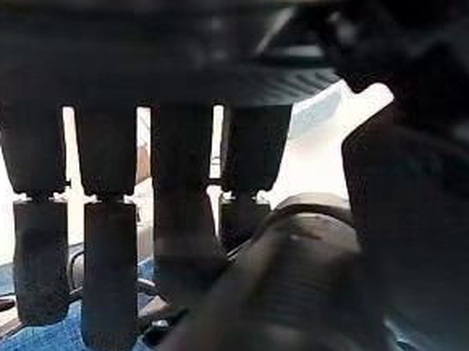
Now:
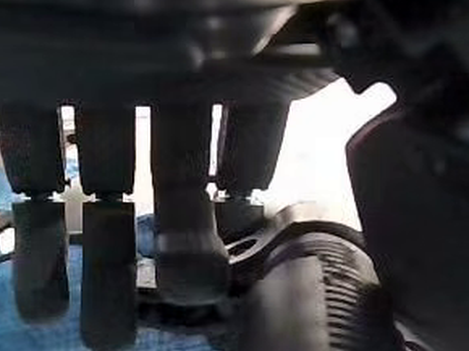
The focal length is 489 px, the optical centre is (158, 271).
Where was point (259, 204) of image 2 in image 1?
moved
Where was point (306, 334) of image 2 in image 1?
moved
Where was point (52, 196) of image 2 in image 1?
moved
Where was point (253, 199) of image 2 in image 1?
moved
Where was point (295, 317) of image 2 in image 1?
moved
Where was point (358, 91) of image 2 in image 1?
on the gripper
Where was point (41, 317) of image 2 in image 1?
moved
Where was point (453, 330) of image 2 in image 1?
on the gripper
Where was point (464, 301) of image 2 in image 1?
on the gripper
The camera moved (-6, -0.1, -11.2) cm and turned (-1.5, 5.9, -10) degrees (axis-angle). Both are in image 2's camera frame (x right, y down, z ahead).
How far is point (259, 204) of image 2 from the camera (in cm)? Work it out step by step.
Match in image 1: it moved, so can't triangulate
Depth by eye ≈ 12.7 cm
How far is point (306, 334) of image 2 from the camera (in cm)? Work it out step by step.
Match in image 1: it moved, so can't triangulate
Depth by eye ≈ 6.6 cm
